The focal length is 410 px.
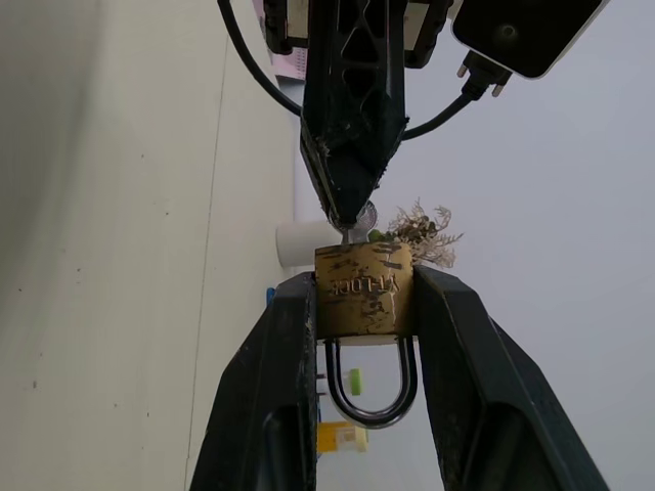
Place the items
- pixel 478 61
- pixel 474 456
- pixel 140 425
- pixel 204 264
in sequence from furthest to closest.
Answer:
pixel 204 264 → pixel 140 425 → pixel 478 61 → pixel 474 456

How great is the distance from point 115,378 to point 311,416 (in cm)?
19.9

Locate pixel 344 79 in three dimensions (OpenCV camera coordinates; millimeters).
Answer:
(5, -40, 97)

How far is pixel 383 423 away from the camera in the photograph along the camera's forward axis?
0.302 feet

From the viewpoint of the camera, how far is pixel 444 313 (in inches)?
3.05

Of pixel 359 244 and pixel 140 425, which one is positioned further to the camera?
pixel 140 425

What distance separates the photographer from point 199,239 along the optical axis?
1.156 feet

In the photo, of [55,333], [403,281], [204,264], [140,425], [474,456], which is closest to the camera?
[474,456]

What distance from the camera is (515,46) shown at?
13.4 cm

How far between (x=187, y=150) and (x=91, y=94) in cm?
11.8

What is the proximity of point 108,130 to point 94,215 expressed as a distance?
56mm

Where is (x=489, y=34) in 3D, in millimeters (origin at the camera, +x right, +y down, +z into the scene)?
(56, -72, 135)

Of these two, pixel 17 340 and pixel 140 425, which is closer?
pixel 17 340

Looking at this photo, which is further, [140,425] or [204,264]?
[204,264]

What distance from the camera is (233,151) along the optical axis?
46.6 centimetres

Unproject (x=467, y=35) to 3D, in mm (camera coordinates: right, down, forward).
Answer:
(49, -72, 138)

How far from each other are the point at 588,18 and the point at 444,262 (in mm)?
586

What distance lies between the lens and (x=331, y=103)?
97 mm

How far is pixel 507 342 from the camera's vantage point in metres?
0.071

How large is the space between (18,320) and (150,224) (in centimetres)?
11.9

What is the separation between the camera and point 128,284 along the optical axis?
0.245m

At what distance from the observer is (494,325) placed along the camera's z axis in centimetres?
7.4

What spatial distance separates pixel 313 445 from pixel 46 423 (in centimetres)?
16.7
